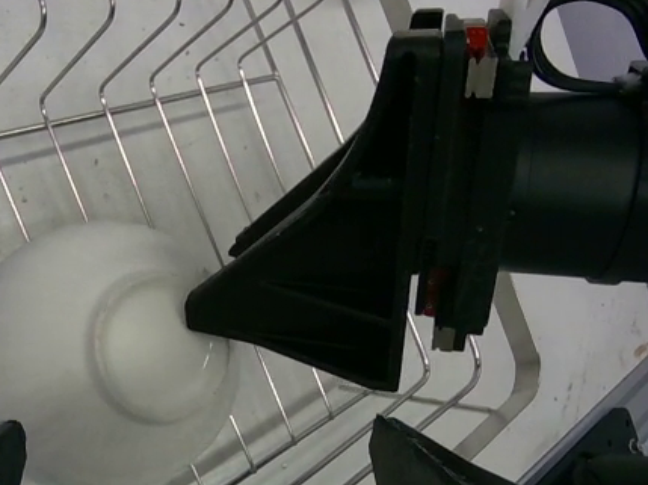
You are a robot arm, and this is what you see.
<question>How far away does the white bowl @ (82, 351) sit from the point where this was shot?</question>
<answer>195 mm</answer>
<question>The white bowl @ (82, 351) - right of the hand or not? Reply YES or NO.</question>
<answer>NO</answer>
